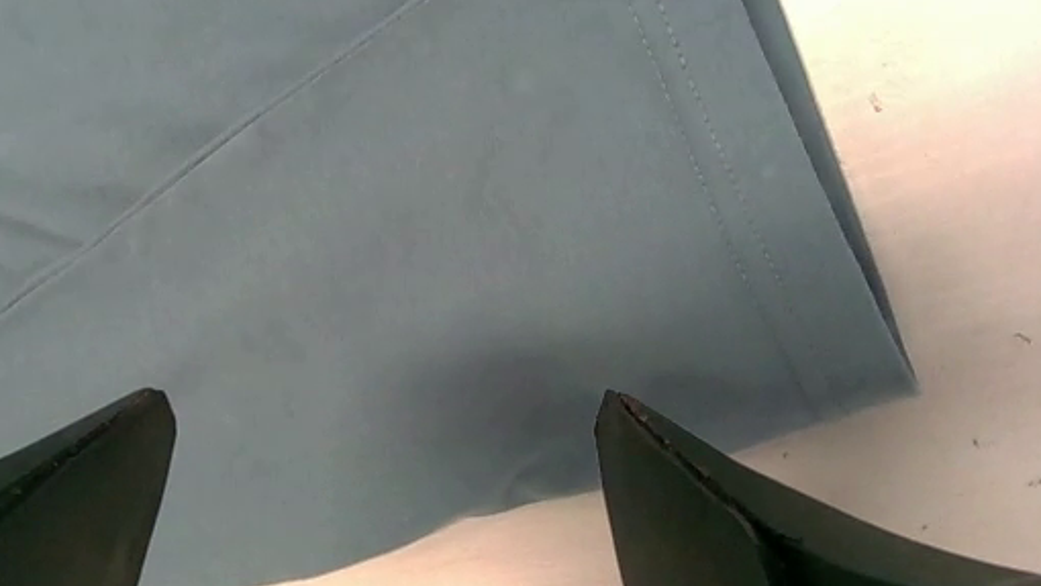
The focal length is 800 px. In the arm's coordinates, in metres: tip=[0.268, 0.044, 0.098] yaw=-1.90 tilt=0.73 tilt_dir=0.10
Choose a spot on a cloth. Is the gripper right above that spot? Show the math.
Cloth: pixel (382, 139)
Going straight down, the gripper lands at: (502, 310)
Gap right in the image ≈ -0.036 m
Gap up in the image ≈ 0.048 m
Image right, in the arm's axes = (cos(yaw), sin(yaw)) = (cos(-1.90), sin(-1.90)) = (-0.323, -0.946)
Image up, in the arm's axes = (-sin(yaw), cos(yaw)) = (0.946, -0.323)
Move = gap right × image right + gap up × image up = -0.036 × (-0.323, -0.946) + 0.048 × (0.946, -0.323) = (0.057, 0.019) m
Target = tip + move = (0.268, 0.044) + (0.057, 0.019) = (0.325, 0.063) m
Length of the move = √(0.057² + 0.019²) = 0.060 m
Lined up (within 0.02 m)? 0.060 ≥ 0.02, so no
